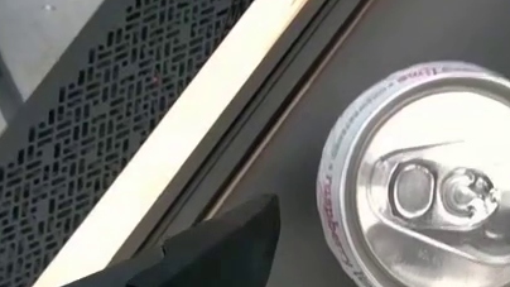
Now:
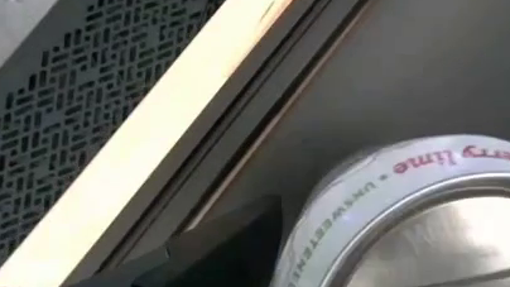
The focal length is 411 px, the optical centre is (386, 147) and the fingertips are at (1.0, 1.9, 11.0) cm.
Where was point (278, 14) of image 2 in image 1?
out of view
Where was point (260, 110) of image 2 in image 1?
[291, 80]
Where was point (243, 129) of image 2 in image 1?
[279, 96]
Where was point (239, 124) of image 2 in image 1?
[272, 96]
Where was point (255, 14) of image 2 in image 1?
[287, 0]
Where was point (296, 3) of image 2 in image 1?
out of view
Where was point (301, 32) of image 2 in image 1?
[324, 13]
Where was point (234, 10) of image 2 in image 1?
out of view
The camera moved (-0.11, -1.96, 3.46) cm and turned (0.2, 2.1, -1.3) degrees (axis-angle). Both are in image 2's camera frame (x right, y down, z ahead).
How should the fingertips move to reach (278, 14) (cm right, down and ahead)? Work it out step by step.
Same point in image 1: out of view, so can't triangulate
Depth ~ 16.8 cm
Right of the camera = (x - centre x) * depth / focal length = (278 - 386) * 16.8 / 411 = -4.4 cm
Down from the camera = (y - centre y) * depth / focal length = (14 - 147) * 16.8 / 411 = -5.4 cm
From the fingertips = (right, down, depth) - fingertips = (-4.4, -5.4, 16.8) - (1.0, 1.9, 11.0) = (-5.4, -7.3, 5.8) cm
Between the fingers? no
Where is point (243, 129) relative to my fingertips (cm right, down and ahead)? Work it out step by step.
Same point in image 1: (279, 96)
Lens distortion: small
Without the rotation = (279, 96) rotated by (-0.2, -2.1, 1.3) degrees = (264, 94)
Parallax in y = 94 - 129 = -35 px
Pixels from centre = 94 - 147 = -53 px
Depth = (focal length * move down - pixels from centre * move ahead) / parallax = (411 * (-1.96) - (-53) * 3.46) / (-35) = (-805.56 - (-183.38)) / (-35) = -622.18 / (-35) = 17.8 cm
Right of the camera = (x - centre x) * depth / focal length = (243 - 386) * 17.8 / 411 = -6.2 cm
Down from the camera = (y - centre y) * depth / focal length = (129 - 147) * 17.8 / 411 = -0.8 cm
From the fingertips = (right, down, depth) - fingertips = (-6.2, -0.8, 17.8) - (1.0, 1.9, 11.0) = (-7.2, -2.7, 6.8) cm
Between the fingers? no
